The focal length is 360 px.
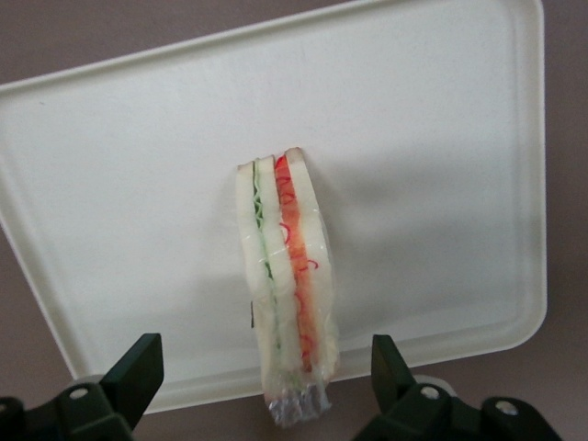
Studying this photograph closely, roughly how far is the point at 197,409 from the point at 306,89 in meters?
0.278

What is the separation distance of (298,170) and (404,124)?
0.080 metres

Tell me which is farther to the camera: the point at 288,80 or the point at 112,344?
the point at 112,344

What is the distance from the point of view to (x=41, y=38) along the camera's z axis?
22.7cm

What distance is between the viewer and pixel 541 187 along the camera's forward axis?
25.2 centimetres

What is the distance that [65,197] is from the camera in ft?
0.839

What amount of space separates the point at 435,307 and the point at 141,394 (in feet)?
0.739

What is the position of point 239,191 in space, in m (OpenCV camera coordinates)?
(-0.037, -0.022, 0.231)

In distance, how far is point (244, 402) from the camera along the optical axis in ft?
1.011

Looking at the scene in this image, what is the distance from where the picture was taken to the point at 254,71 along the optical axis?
0.232 meters

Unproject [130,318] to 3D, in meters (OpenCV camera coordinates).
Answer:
(-0.132, 0.074, 0.283)

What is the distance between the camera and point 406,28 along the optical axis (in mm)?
225

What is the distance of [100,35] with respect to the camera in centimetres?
22.6

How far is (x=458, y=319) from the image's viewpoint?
0.932ft

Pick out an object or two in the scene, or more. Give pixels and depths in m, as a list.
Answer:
- sandwich (286, 277): 0.196 m
- tray (441, 138): 0.244 m

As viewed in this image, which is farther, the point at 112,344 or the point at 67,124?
the point at 112,344

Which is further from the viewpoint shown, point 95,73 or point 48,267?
point 48,267

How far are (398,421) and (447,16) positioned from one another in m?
0.235
